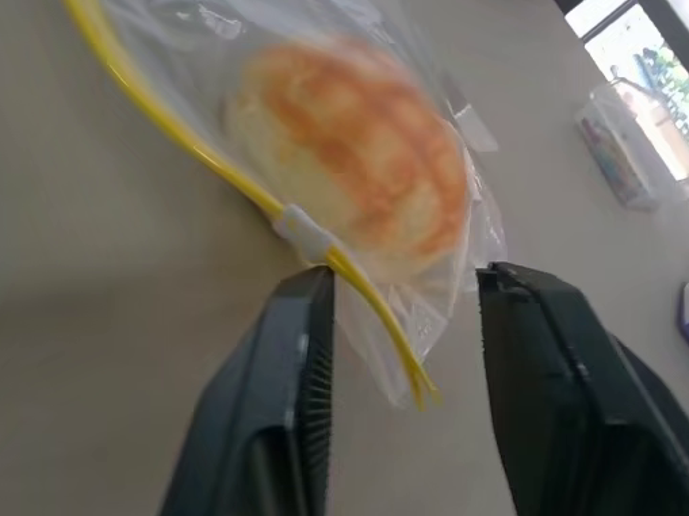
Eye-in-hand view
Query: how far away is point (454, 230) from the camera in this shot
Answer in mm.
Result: 147
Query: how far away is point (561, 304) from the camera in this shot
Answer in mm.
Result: 74
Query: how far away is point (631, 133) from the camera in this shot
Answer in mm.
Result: 435
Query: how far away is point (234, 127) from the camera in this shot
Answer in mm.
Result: 143
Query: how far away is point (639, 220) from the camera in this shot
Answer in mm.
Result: 415
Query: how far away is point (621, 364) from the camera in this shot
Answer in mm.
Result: 65
